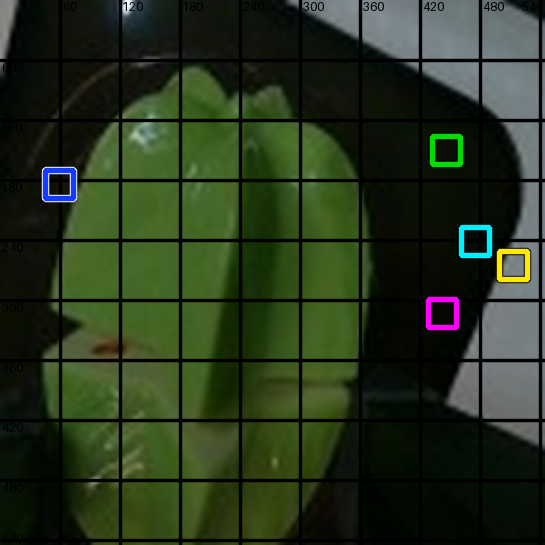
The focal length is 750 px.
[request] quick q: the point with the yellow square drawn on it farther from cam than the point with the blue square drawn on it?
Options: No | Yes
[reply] No
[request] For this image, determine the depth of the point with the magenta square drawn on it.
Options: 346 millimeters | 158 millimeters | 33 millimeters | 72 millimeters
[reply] 158 millimeters
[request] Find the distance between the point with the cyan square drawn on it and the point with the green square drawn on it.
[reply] 15 millimeters
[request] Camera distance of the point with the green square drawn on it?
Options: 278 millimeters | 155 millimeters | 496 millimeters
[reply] 155 millimeters
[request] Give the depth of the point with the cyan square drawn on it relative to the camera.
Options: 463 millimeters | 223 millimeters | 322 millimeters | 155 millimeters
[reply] 155 millimeters
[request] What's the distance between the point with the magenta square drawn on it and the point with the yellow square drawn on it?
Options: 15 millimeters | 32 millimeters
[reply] 15 millimeters
